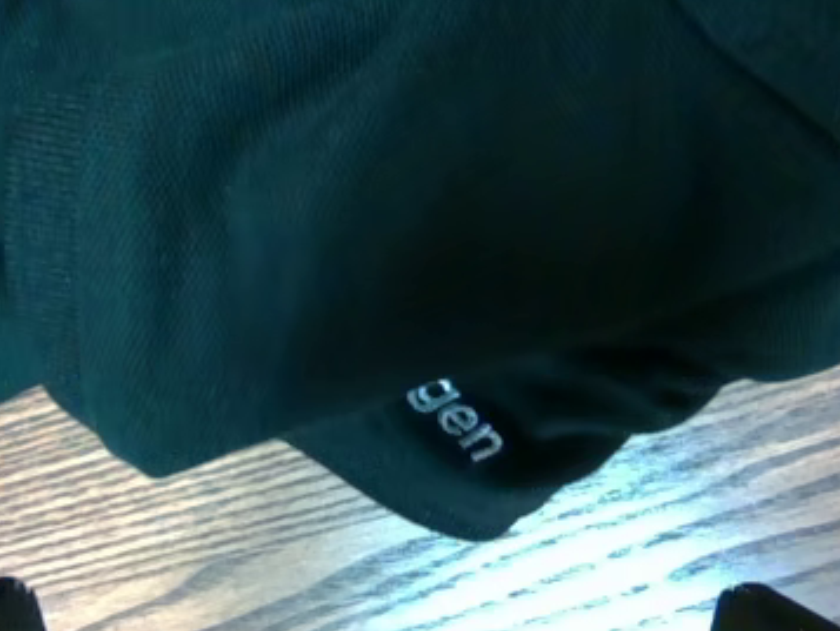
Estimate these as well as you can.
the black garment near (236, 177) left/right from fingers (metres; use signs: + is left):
+0.022
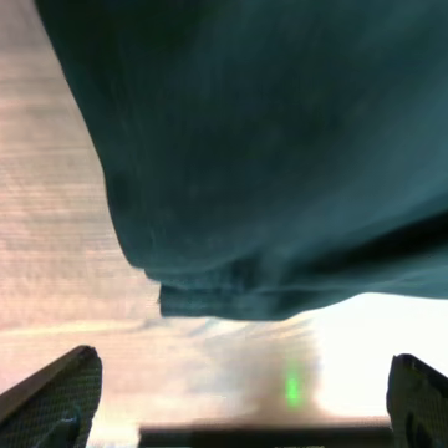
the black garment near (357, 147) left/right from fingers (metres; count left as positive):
-0.039
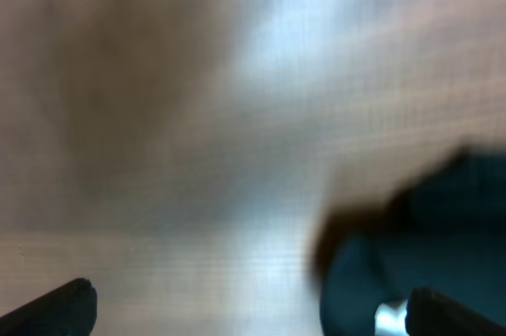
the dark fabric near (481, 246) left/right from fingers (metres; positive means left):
-0.136
